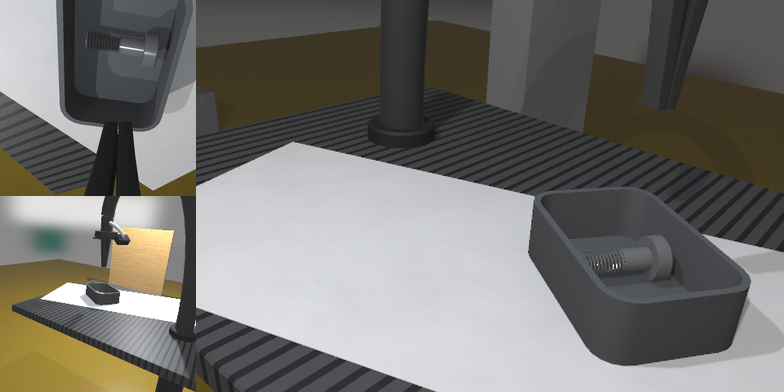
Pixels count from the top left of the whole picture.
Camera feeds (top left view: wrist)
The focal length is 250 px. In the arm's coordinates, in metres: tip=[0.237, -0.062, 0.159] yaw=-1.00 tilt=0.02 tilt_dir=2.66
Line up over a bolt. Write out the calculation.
Bolt: pixel (128, 45)
Where the gripper would land: (127, 49)
Offset right in the picture ≈ 0.000 m
Offset up in the picture ≈ 0.004 m
Picture right, in the arm's axes = (cos(yaw), sin(yaw)) = (cos(-1.00), sin(-1.00)) = (0.540, -0.841)
Picture up, in the arm's axes = (-sin(yaw), cos(yaw)) = (0.841, 0.540)
Move = offset right · picture right + offset up · picture up = 0.000 · (0.540, -0.841) + 0.004 · (0.841, 0.540) = (0.003, 0.002) m
Target = tip + move = (0.237, -0.062) + (0.003, 0.002) = (0.240, -0.060) m
Distance to move = √(0.003² + 0.002²) = 0.004 m
Lined up already (within 0.02 m)? 0.004 < 0.02, so yes
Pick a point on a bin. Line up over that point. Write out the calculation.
Bin: pixel (115, 74)
Where the gripper would land: (127, 49)
Offset right in the picture ≈ -0.017 m
Offset up in the picture ≈ -0.049 m
Picture right, in the arm's axes = (cos(yaw), sin(yaw)) = (cos(-1.00), sin(-1.00)) = (0.540, -0.841)
Picture up, in the arm's axes = (-sin(yaw), cos(yaw)) = (0.841, 0.540)
Move = offset right · picture right + offset up · picture up = -0.017 · (0.540, -0.841) + (-0.049) · (0.841, 0.540) = (-0.050, -0.012) m
Target = tip + move = (0.237, -0.062) + (-0.050, -0.012) = (0.187, -0.074) m
Distance to move = √((-0.050)² + (-0.012)²) = 0.051 m
Lined up already (within 0.02 m)? 0.051 ≥ 0.02, so no
